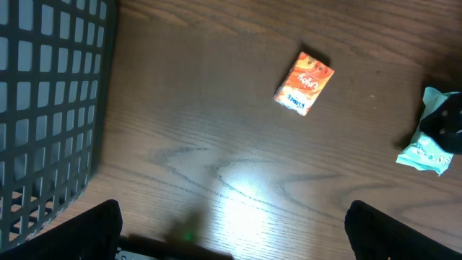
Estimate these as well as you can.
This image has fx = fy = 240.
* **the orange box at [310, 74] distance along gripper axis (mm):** 245
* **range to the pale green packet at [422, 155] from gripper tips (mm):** 362
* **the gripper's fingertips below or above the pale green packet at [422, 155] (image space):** below
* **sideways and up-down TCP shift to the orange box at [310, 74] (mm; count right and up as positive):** 105, 1
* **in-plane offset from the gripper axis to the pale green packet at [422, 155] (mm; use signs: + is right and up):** 273, -107
